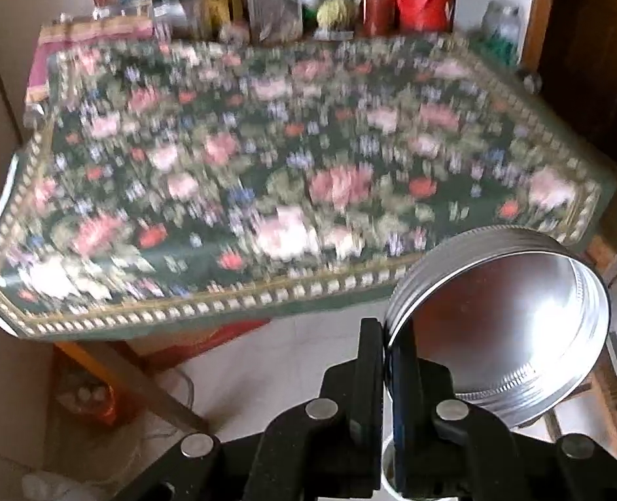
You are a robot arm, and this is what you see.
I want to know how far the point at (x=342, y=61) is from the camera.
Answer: Approx. 0.557 m.
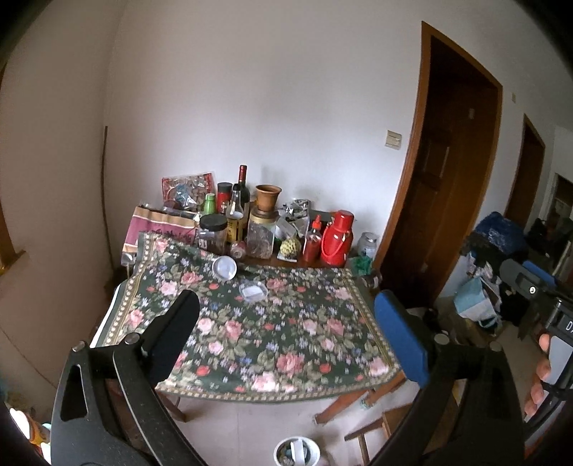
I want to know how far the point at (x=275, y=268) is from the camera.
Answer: Approx. 0.700 m.
